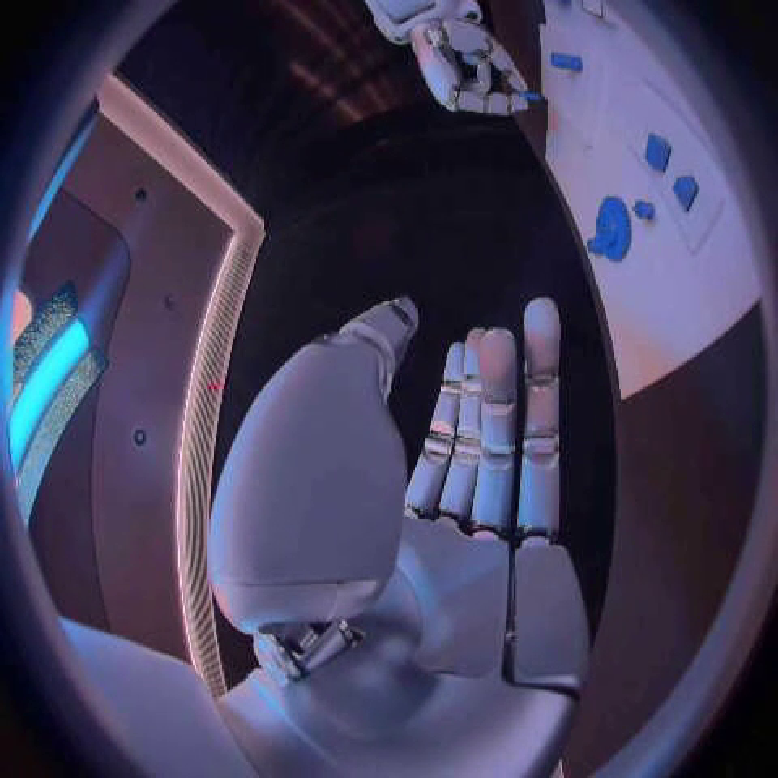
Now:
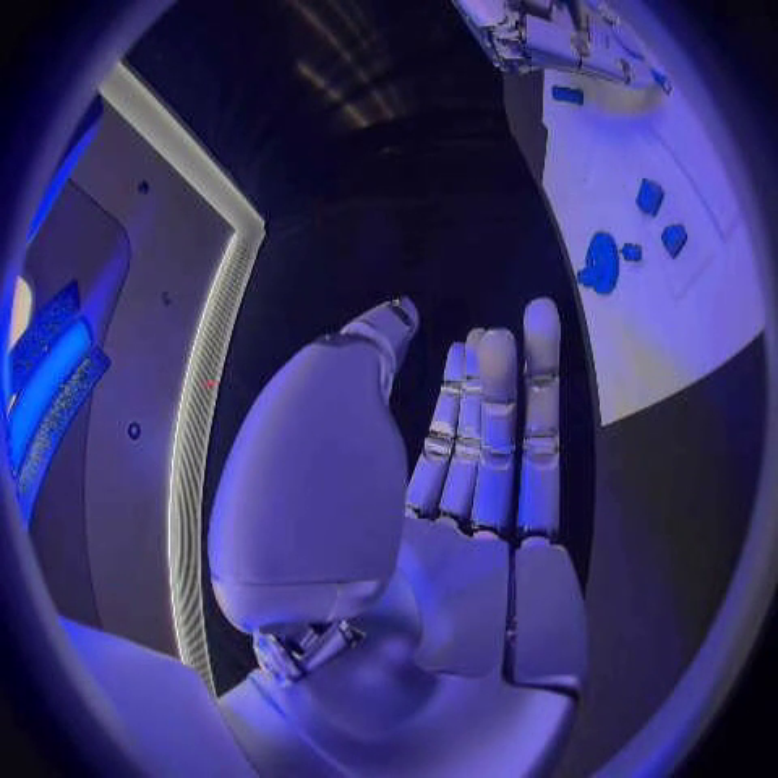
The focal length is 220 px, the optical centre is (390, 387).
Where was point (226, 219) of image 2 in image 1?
[224, 221]
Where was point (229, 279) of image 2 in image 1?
[230, 281]
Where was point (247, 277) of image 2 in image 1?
[248, 279]
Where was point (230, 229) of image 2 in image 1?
[230, 230]
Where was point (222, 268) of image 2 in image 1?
[223, 270]
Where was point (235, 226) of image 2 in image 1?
[234, 227]
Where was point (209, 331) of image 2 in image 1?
[212, 334]
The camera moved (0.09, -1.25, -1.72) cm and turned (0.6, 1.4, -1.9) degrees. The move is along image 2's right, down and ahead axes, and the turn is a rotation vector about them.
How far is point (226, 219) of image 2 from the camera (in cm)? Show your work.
In image 1: (224, 221)
Lens distortion: too large to triangulate
Depth ~ 116.9 cm
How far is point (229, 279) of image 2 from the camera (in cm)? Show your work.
In image 1: (230, 281)
Lens distortion: too large to triangulate
Depth ~ 129.1 cm
